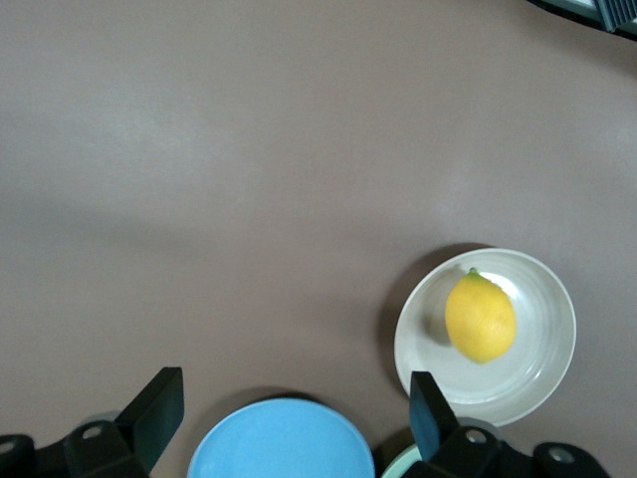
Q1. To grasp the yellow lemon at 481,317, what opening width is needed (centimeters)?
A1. 7.0

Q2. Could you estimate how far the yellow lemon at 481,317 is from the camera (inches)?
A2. 14.1

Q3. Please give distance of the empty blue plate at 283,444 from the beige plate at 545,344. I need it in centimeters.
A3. 31.0

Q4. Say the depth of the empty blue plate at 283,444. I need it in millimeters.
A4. 423

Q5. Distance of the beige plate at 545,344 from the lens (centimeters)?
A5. 42.1

